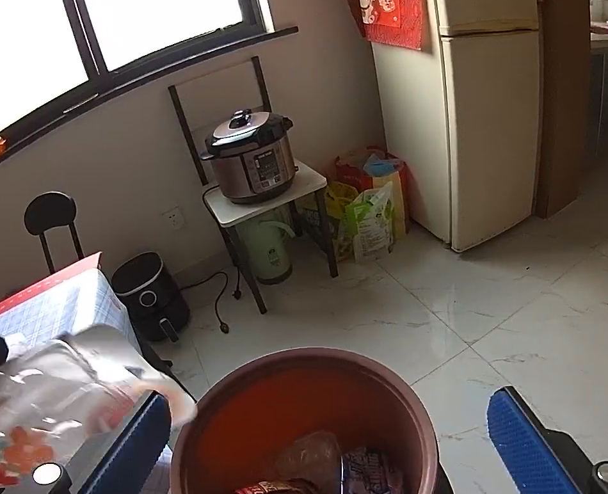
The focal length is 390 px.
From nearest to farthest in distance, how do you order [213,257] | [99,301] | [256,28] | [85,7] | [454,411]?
[99,301], [454,411], [85,7], [256,28], [213,257]

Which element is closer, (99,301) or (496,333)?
(99,301)

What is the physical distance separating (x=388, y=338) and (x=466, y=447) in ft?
1.54

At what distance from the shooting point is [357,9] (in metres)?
1.36

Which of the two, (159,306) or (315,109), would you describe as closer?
(159,306)

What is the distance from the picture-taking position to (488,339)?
1172 mm

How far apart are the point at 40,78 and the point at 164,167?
0.68 m

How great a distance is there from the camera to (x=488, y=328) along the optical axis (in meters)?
1.21

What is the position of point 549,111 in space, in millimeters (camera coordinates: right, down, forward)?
(982, -577, 1310)

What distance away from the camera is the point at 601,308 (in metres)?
1.12

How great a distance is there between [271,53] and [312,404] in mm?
1390

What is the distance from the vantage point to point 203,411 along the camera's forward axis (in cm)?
39.1

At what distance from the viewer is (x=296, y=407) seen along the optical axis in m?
0.44

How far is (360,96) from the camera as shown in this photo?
1.66 meters

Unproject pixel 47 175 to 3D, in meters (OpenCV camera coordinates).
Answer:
(-0.983, -0.291, 1.261)

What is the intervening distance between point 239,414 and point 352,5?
151.4 centimetres

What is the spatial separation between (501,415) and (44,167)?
1.59m

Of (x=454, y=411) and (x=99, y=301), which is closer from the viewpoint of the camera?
(x=99, y=301)

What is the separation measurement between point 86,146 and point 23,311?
90.7 centimetres

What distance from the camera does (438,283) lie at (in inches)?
56.34

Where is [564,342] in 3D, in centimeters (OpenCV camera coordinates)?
(86.0, 30.2, 106.7)

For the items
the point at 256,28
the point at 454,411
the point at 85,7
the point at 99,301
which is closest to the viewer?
the point at 99,301

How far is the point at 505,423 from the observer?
91 millimetres
